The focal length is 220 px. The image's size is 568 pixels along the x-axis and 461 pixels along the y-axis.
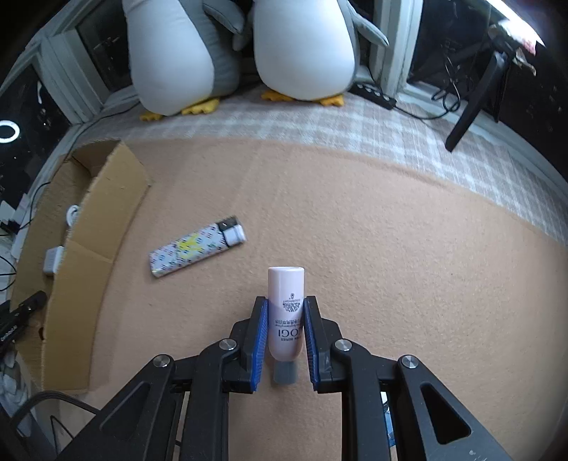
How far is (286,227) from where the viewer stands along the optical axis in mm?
167

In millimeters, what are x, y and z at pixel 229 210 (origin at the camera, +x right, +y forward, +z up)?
(-46, 177, 30)

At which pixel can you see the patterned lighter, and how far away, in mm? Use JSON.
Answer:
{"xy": [197, 250], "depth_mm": 154}

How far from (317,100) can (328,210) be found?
0.538 ft

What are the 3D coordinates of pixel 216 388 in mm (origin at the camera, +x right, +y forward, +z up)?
(-21, 54, -43)

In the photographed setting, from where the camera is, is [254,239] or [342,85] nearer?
[254,239]

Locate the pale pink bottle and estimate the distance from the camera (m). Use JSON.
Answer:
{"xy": [286, 312], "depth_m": 0.108}

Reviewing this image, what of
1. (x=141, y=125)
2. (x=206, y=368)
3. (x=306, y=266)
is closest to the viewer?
(x=206, y=368)

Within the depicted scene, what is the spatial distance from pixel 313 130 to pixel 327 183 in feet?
0.251

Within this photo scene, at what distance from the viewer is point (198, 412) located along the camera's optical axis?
44mm

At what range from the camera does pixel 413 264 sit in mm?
147

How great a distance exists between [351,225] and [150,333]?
7.20 inches

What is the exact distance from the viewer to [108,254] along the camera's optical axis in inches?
6.13

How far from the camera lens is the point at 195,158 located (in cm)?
20.6

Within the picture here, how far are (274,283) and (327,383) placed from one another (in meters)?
0.057

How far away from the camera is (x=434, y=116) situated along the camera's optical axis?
0.215m

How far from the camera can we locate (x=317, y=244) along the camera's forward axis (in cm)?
15.9

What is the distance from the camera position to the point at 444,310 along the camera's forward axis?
13.0 centimetres

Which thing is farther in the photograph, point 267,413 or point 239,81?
point 239,81
